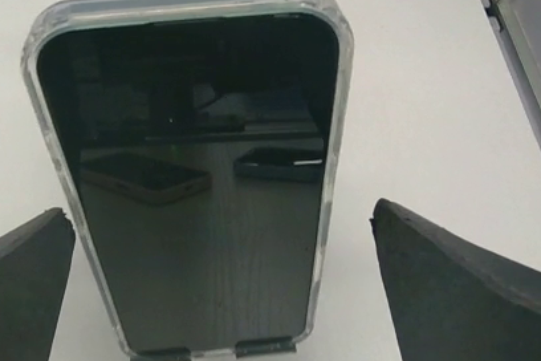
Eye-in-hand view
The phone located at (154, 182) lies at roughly 0.142 meters from the camera.
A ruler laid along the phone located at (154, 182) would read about 0.032 meters.
